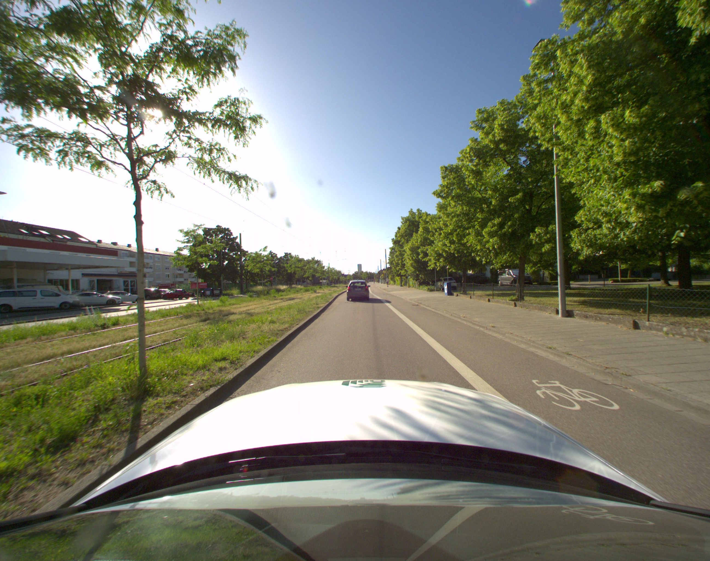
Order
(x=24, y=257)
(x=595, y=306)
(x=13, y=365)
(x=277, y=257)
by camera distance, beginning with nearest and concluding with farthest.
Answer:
(x=13, y=365)
(x=595, y=306)
(x=24, y=257)
(x=277, y=257)

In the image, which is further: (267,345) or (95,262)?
(95,262)

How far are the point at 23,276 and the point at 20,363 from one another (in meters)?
38.6

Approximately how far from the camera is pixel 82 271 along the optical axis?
117 feet

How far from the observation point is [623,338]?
548 centimetres

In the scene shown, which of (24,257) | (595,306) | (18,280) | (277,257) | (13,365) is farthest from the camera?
(277,257)

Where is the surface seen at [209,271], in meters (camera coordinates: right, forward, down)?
(-27.35, 48.15, -1.35)

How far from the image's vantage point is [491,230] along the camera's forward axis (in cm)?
1101

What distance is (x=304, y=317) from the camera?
10.2 metres

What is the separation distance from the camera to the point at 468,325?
8.52 meters

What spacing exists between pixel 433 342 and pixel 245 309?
1248cm

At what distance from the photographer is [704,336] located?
5004 millimetres

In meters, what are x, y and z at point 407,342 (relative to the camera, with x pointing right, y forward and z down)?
(1.12, 6.23, 1.48)

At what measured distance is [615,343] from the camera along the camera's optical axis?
5.19m

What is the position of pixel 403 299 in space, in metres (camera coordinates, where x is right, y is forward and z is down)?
(3.28, 20.17, 1.53)

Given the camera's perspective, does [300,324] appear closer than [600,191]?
No

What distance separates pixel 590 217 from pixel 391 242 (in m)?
41.1

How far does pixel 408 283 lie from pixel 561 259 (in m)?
32.8

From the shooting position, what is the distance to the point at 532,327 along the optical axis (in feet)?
23.3

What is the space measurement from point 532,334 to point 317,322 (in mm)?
6421

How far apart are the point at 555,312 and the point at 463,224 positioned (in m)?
5.85

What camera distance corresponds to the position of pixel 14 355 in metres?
5.88

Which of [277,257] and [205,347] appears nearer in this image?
[205,347]
